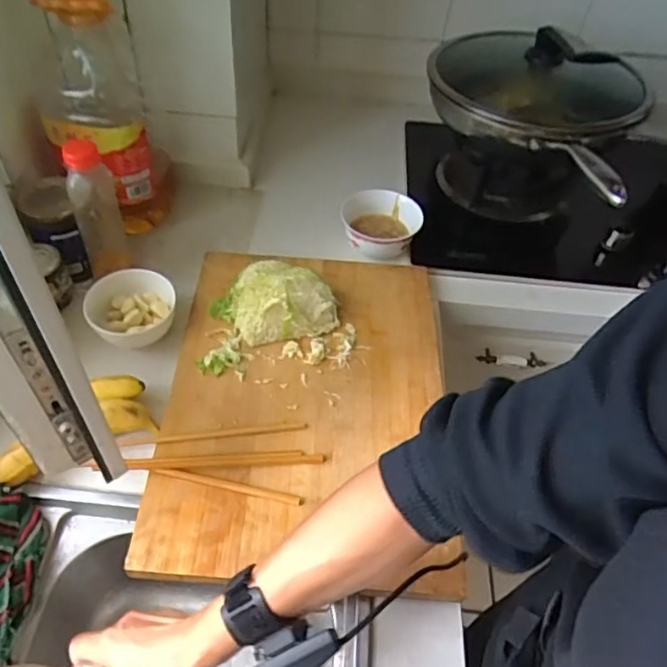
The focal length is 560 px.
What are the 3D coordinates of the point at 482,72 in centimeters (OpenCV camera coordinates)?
(22.7, -39.9, 91.7)

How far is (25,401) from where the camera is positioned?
374 mm

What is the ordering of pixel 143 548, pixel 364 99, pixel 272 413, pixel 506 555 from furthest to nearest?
pixel 364 99, pixel 272 413, pixel 143 548, pixel 506 555

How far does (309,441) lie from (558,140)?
1.749 ft

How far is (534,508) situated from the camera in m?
0.284

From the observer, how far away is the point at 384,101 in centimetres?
129.9

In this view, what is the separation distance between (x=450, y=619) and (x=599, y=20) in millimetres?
1124

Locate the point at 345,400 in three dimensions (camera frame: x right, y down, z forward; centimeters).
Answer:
(1.4, 8.3, 68.0)

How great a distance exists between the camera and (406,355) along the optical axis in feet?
2.448

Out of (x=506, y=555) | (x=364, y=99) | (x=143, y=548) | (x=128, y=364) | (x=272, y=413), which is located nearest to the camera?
(x=506, y=555)

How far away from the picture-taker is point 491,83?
36.06 inches

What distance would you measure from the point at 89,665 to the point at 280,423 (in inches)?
12.34

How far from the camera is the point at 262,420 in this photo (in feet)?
2.125

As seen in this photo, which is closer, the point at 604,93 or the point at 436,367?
the point at 436,367

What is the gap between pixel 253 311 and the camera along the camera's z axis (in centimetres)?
72.0

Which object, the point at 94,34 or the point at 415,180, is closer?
the point at 94,34

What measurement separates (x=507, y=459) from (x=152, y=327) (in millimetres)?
537

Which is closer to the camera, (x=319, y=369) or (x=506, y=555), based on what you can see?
(x=506, y=555)

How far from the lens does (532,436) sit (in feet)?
0.928

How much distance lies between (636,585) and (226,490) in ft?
1.433

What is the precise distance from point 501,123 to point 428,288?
24.9 centimetres

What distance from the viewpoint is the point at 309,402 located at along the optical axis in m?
0.674

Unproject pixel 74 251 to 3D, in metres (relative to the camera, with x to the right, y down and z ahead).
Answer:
(-0.371, -0.117, 0.786)
